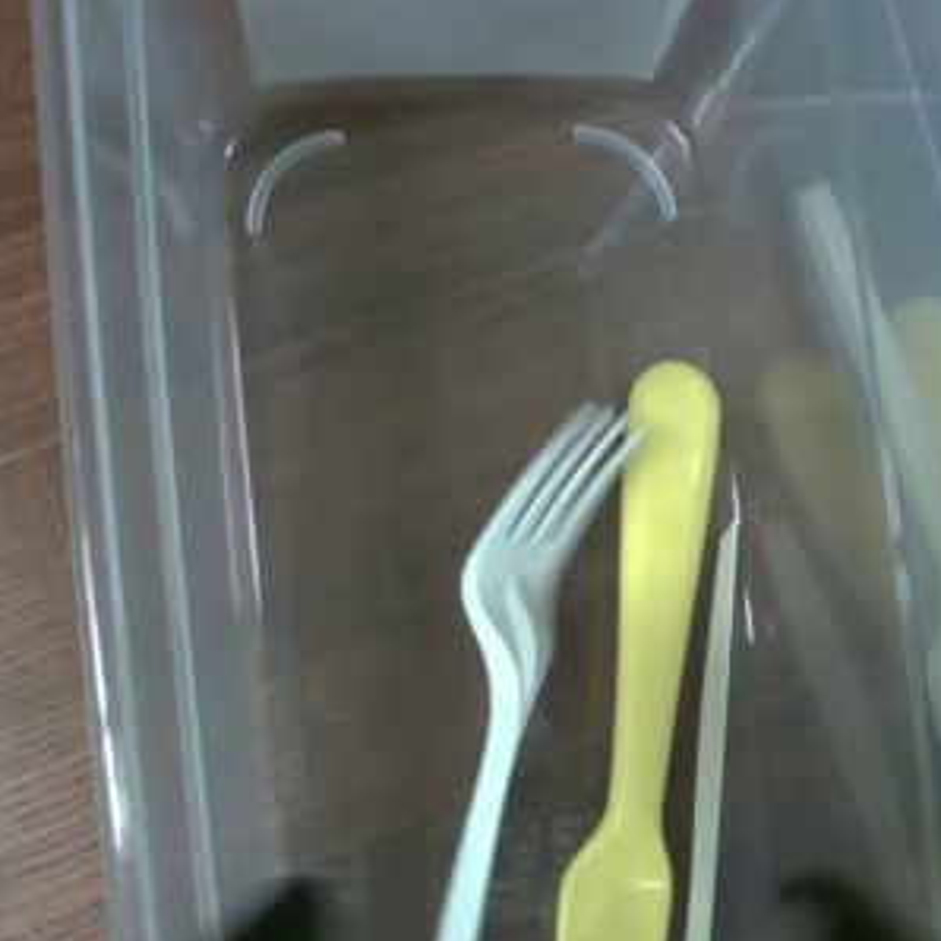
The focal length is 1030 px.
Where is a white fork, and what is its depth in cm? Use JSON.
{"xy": [519, 560], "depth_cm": 23.8}
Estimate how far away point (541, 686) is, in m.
0.237
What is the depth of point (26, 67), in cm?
22.4
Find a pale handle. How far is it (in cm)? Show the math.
Position in the image: (674, 405)
Edges: (642, 818), (677, 364)
Span in pixels = sqrt((677 - 642)^2 + (818 - 364)^2) = 455 px
Actual span: about 10.6 cm
Depth = focal length * actual span / span in pixels = 1030 * 10.6 / 455 = 24.0 cm
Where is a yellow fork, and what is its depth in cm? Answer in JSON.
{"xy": [617, 879], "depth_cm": 23.4}
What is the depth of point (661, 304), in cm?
24.8
